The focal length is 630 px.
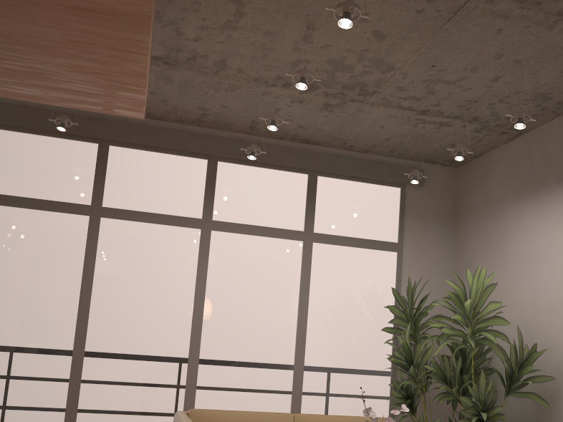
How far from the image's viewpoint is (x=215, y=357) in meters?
5.90

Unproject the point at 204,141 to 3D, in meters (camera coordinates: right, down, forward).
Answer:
(-0.74, -0.67, 6.22)

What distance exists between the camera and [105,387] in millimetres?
5625

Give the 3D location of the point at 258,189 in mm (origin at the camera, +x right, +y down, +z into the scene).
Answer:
(-222, -209, 6302)

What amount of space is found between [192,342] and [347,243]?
183cm

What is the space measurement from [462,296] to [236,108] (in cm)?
255

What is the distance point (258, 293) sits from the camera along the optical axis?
20.0ft

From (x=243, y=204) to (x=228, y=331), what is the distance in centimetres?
124

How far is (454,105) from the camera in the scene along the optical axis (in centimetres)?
522

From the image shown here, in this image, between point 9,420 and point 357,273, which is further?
point 357,273

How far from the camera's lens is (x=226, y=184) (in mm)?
6234

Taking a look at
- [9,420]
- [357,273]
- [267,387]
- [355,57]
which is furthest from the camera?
[357,273]

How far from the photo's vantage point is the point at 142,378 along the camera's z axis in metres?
5.71

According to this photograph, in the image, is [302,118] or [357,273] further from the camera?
[357,273]

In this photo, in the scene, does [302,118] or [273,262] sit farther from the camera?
[273,262]

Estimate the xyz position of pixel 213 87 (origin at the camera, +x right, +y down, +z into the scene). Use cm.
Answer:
(-56, -101, 529)

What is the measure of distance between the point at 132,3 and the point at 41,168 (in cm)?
370

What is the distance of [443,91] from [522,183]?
131 cm

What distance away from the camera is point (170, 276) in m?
5.94

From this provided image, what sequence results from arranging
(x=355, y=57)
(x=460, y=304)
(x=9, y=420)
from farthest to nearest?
1. (x=9, y=420)
2. (x=460, y=304)
3. (x=355, y=57)

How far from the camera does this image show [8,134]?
5.85 m

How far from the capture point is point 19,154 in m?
5.84

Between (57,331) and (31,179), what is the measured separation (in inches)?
54.7
